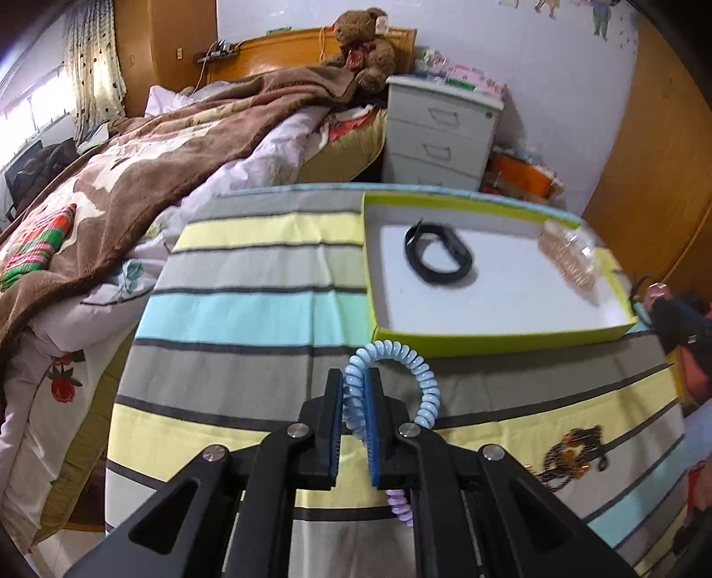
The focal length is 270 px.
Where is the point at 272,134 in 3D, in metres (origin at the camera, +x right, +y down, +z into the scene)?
(-0.187, -0.406, 0.534)

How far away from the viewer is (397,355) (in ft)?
0.434

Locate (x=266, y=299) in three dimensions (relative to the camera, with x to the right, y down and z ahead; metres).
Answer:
(-0.065, -0.005, 0.200)

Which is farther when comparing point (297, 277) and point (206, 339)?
point (297, 277)

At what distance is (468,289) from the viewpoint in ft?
0.693

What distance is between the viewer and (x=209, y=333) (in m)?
0.181

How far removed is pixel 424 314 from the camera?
195mm

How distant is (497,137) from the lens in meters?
0.993

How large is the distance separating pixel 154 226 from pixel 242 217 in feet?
0.707

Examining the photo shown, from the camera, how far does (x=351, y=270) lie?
0.220m

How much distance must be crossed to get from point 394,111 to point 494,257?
2.740 ft

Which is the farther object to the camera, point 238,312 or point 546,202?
point 546,202

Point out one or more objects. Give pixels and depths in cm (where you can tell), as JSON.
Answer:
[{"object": "green-rimmed tray", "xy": [490, 336], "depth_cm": 14.8}, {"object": "light blue coil bracelet", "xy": [414, 369]}]

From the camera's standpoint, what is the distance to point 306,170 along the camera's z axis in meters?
0.647

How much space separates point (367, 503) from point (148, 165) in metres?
0.727

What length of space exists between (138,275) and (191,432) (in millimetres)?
307

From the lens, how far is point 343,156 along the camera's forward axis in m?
0.753

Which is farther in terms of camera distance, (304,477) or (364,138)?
(364,138)
